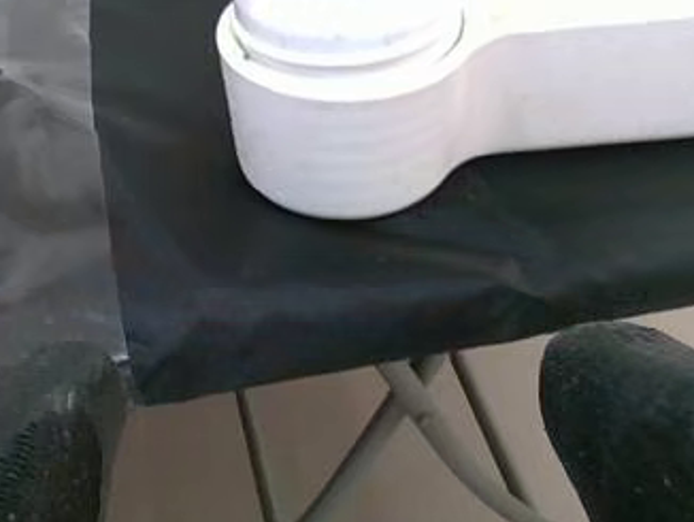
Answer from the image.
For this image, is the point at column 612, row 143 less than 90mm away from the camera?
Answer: no
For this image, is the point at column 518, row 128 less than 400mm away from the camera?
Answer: yes
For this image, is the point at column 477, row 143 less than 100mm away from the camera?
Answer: no
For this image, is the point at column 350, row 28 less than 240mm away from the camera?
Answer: yes
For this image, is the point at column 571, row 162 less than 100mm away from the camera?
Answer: no
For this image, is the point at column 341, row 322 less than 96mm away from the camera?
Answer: no
